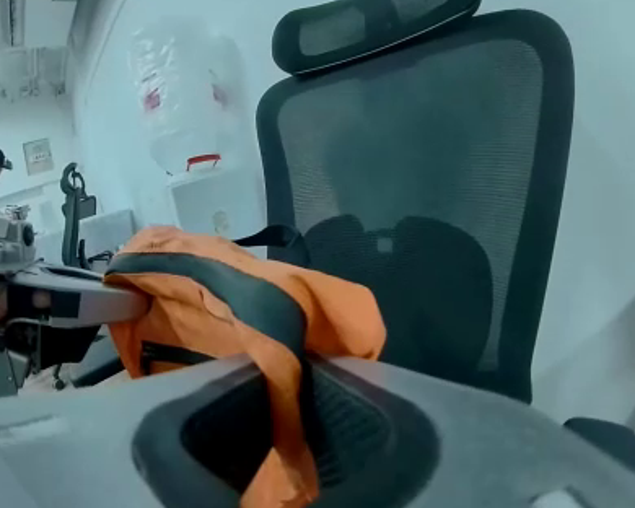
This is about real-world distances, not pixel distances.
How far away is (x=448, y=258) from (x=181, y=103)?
73.2 cm

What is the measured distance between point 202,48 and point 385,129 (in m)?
0.647

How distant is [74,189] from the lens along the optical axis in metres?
0.995

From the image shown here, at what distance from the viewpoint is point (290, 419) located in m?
0.097

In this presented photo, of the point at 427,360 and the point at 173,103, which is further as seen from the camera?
the point at 173,103

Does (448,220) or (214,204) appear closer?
(448,220)

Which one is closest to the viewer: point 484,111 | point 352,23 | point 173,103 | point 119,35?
point 484,111

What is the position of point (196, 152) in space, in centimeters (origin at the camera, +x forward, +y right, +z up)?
(61.9, -34.8, 29.1)

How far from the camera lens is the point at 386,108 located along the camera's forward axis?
34.2 centimetres

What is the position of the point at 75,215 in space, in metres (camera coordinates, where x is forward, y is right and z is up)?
(0.990, -1.343, 0.183)

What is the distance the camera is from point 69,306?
0.397ft

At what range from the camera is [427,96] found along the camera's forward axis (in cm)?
30.3

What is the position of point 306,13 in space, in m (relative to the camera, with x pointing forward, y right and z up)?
(0.347, -0.008, 0.459)

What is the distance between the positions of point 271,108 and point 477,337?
21.57 inches

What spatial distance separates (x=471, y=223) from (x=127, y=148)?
78.23 inches

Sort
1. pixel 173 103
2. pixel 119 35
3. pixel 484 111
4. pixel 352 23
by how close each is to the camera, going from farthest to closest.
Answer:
1. pixel 119 35
2. pixel 173 103
3. pixel 352 23
4. pixel 484 111

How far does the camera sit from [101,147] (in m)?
1.783

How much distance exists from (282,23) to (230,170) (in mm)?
430

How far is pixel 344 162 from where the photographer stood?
1.324 feet

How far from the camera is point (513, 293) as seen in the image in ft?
0.909

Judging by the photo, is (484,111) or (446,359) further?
(446,359)

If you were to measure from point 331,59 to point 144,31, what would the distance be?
610mm

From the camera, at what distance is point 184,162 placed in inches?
24.52
